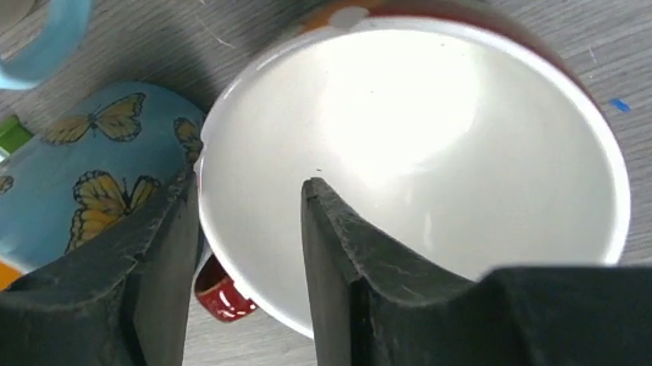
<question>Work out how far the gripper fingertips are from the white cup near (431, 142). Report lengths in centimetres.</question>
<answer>About 8.4 centimetres straight-line.</answer>
